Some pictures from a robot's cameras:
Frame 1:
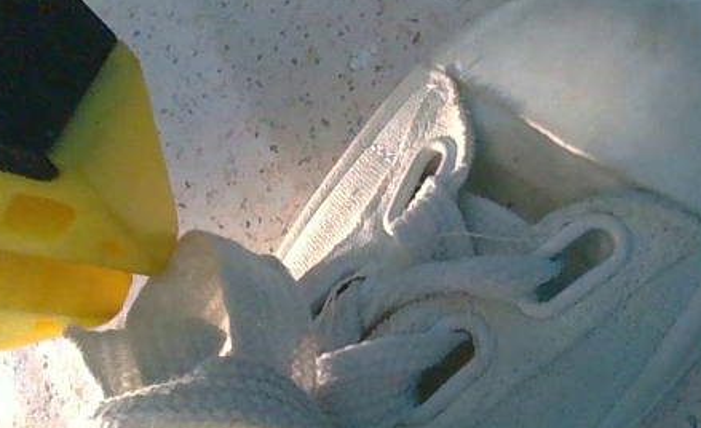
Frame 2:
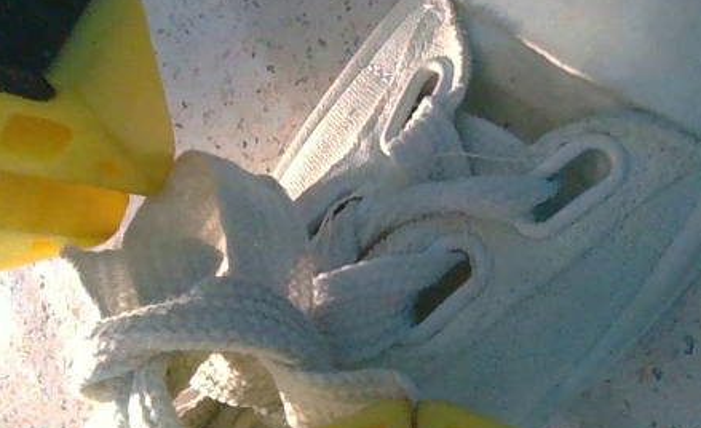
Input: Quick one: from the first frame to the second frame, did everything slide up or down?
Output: up
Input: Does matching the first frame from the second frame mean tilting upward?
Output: yes
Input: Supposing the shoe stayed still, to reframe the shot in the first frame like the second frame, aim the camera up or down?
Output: down
